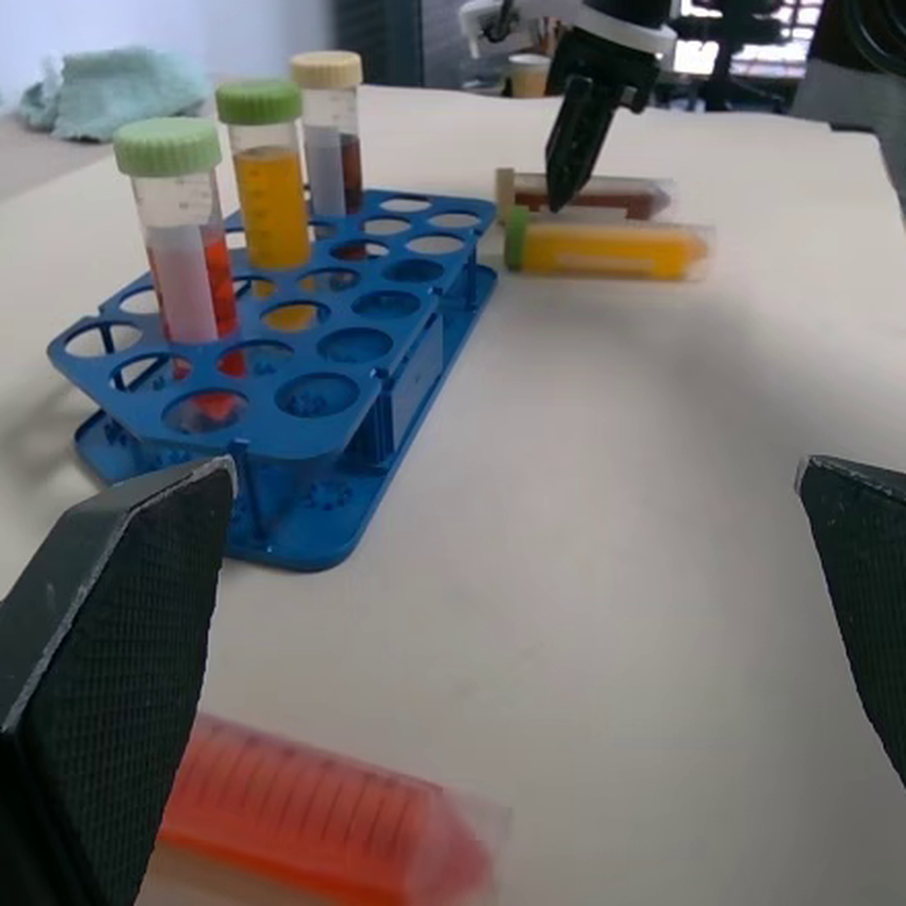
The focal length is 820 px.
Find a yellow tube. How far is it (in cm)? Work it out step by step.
Location: (664, 252)
Endpoints: (506, 237), (700, 260)
Apparent span = sqrt((700 - 506)^2 + (260 - 237)^2) = 195 px
Real span ≈ 10.9 cm
Depth = focal length * real span / apparent span = 820 * 10.9 / 195 = 45.8 cm
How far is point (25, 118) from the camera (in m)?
0.74
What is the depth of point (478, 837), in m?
0.18
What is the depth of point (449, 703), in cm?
21.7
